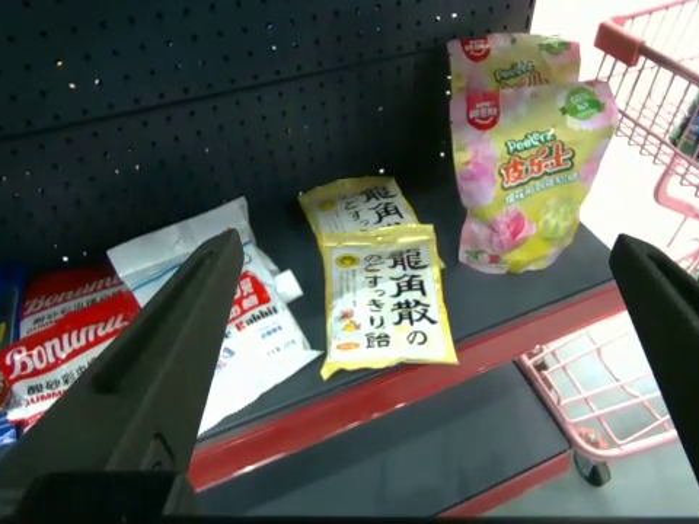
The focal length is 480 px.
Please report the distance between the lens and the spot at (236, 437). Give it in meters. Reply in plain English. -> The picture puts the spot at (236, 437) at a depth of 0.436 m.
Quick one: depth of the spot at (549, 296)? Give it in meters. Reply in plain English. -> The camera sees the spot at (549, 296) at a depth of 0.516 m.
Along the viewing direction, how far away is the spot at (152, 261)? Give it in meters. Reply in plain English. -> The z-distance from the camera to the spot at (152, 261) is 0.510 m.
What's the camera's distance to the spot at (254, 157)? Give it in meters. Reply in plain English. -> Relative to the camera, the spot at (254, 157) sits at a depth of 0.594 m.
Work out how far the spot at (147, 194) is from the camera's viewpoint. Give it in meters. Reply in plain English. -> Relative to the camera, the spot at (147, 194) sits at a depth of 0.579 m.
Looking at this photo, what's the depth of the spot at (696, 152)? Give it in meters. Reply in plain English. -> The depth of the spot at (696, 152) is 0.508 m.
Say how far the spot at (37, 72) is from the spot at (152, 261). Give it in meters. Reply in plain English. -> Between the spot at (37, 72) and the spot at (152, 261), the distance is 0.199 m.
